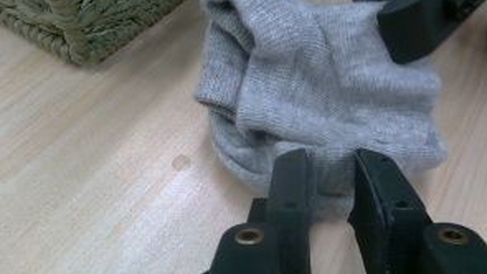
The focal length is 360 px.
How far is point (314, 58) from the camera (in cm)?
10.9
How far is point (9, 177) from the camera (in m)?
0.108
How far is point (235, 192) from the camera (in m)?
0.123
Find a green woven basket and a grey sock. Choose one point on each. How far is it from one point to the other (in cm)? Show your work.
Green woven basket: at (80, 4), depth: about 11.6 cm
Grey sock: at (306, 86), depth: about 10.8 cm
Gap across the image: about 7.9 cm
Depth gap = 11.6 - 10.8 = 0.8 cm
Total distance = sqrt(gap across the image^2 + depth gap^2) = sqrt(7.9^2 + 0.8^2) = 7.9 cm
